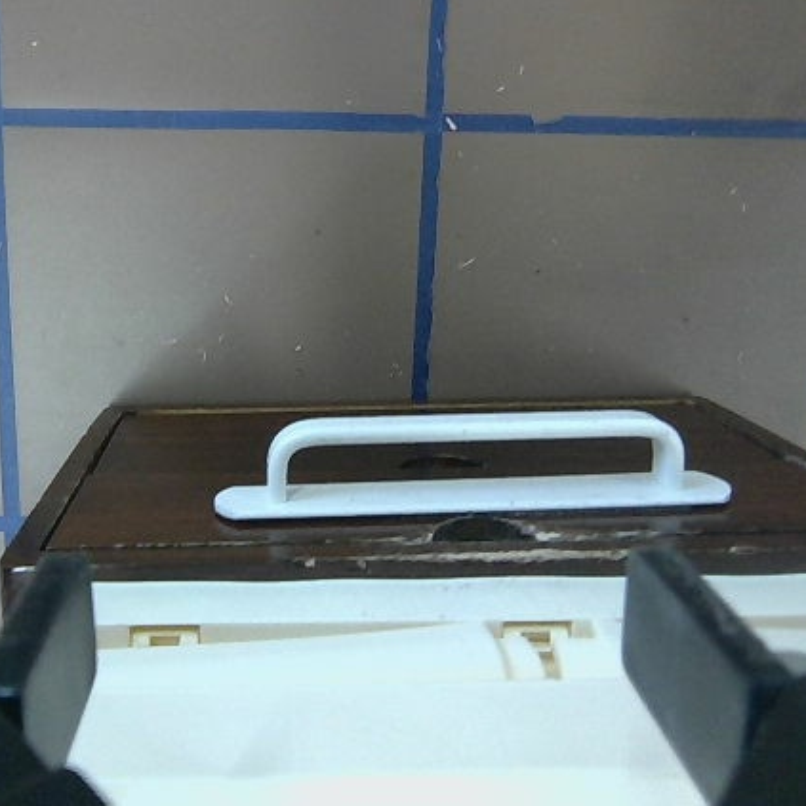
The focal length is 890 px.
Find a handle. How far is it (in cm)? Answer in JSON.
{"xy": [664, 486], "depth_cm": 35.5}
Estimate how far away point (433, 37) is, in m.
0.477
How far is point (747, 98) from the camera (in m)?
0.487
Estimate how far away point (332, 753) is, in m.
0.243
